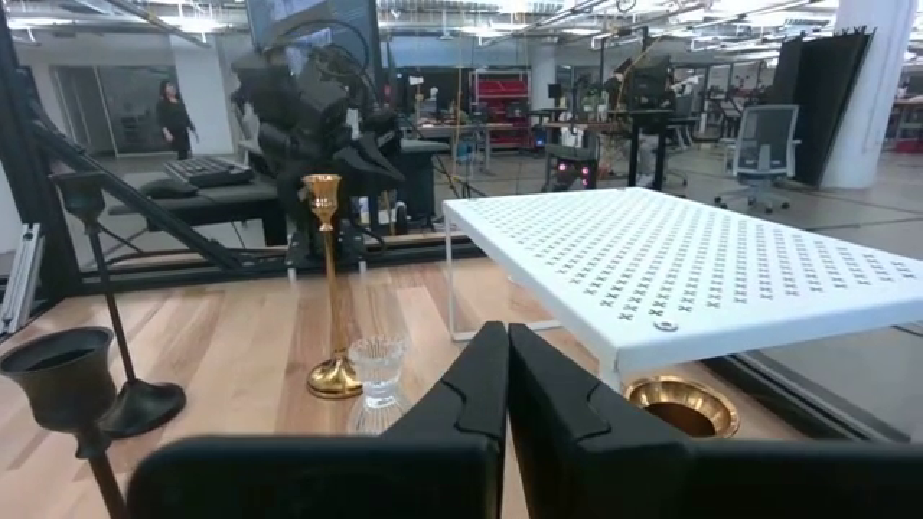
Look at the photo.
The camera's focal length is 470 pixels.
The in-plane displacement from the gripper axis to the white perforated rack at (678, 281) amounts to 10.4 centimetres right and 4.2 centimetres down.
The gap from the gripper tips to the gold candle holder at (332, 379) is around 35.4 centimetres.
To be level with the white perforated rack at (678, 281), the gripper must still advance 13.5 centimetres.
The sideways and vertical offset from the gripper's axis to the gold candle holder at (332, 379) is 13.0 centimetres left and 19.4 centimetres down.
